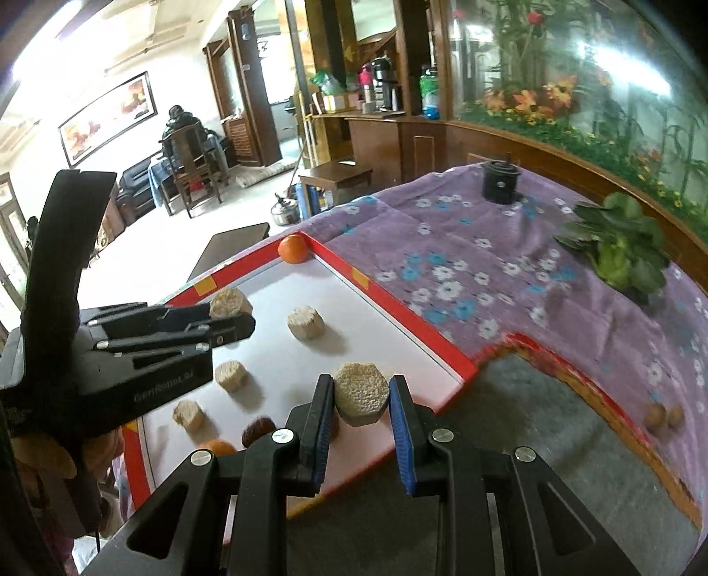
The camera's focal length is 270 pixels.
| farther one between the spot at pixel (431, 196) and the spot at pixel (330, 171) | the spot at pixel (330, 171) |
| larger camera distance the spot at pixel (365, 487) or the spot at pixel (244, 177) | the spot at pixel (244, 177) |
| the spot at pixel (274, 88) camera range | 2.9m |
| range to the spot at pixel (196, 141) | 2.0m |
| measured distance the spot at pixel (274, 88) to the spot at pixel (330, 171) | 3.1m |
